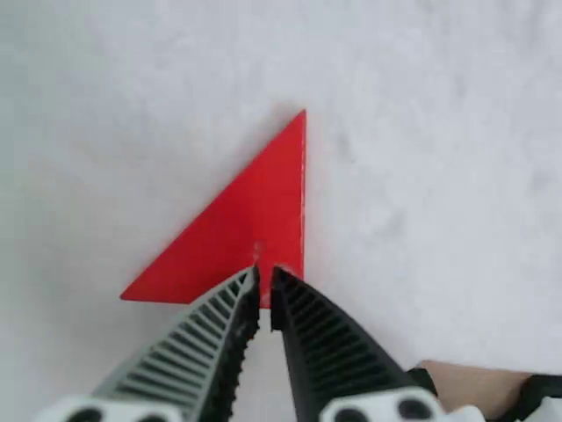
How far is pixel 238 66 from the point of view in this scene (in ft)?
0.400

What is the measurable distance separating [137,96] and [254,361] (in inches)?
4.24

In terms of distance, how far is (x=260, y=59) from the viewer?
12.1cm

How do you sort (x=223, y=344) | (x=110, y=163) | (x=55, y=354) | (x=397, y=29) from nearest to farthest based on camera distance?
(x=223, y=344)
(x=397, y=29)
(x=110, y=163)
(x=55, y=354)

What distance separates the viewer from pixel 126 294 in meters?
0.154

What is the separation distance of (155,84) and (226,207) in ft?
0.148

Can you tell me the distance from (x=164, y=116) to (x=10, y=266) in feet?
0.293

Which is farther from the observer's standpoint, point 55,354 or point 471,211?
point 55,354

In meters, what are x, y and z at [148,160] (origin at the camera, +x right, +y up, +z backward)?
(-0.045, 0.017, -0.134)

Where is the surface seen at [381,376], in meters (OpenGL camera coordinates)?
(0.021, -0.035, -0.084)

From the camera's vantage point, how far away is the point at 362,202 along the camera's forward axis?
0.436ft

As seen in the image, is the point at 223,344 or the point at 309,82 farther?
the point at 309,82

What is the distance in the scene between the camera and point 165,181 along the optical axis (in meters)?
0.137

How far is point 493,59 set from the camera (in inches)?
4.46

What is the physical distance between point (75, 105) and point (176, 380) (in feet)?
0.312

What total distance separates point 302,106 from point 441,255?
2.73 inches

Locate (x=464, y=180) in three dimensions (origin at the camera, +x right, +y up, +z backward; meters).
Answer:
(0.058, 0.010, -0.127)

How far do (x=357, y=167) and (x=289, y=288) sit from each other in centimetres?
4.5

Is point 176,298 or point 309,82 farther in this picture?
point 176,298

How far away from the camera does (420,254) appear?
138 mm

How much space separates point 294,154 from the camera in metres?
0.130

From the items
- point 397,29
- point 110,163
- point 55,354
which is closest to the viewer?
point 397,29

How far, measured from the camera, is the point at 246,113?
12.7 centimetres
